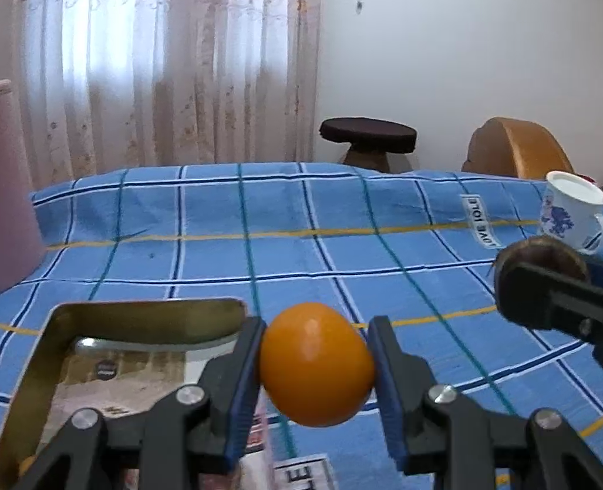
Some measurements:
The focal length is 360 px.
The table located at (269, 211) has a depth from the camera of 42.8 centimetres.
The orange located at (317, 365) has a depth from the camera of 9.3 centimetres.
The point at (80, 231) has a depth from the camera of 39.1 centimetres.
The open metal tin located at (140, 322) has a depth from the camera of 24.2 centimetres.
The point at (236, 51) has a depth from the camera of 157.2 centimetres.
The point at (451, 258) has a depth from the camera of 39.0 centimetres.
